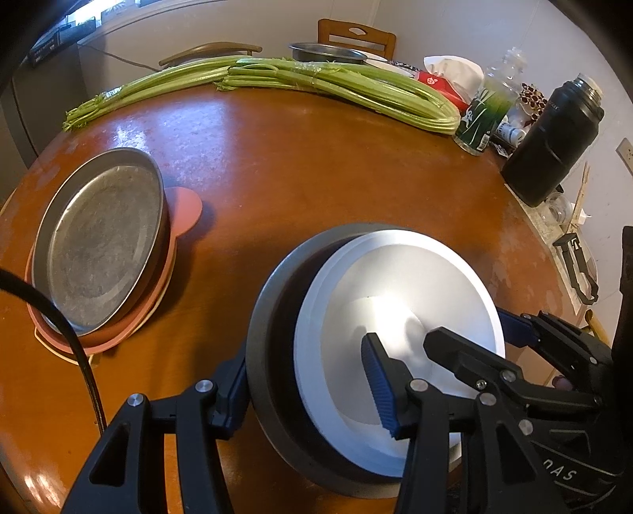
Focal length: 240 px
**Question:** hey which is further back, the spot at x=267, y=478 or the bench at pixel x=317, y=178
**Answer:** bench at pixel x=317, y=178

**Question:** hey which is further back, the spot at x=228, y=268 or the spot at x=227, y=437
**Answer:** spot at x=228, y=268

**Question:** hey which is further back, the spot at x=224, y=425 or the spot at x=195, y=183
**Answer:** spot at x=195, y=183

